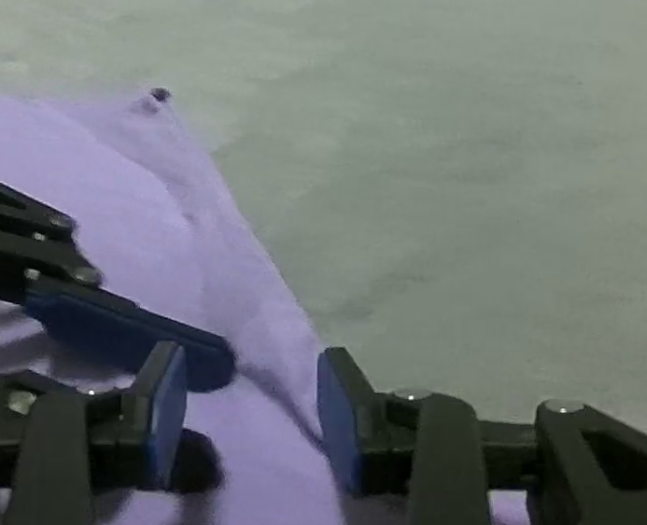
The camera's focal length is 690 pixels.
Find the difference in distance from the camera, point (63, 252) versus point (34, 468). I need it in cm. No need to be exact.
roughly 13 centimeters
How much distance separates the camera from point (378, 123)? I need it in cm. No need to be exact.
roughly 26 centimeters
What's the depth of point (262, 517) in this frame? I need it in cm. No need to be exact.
roughly 16 centimeters
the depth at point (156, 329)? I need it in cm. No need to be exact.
roughly 19 centimeters
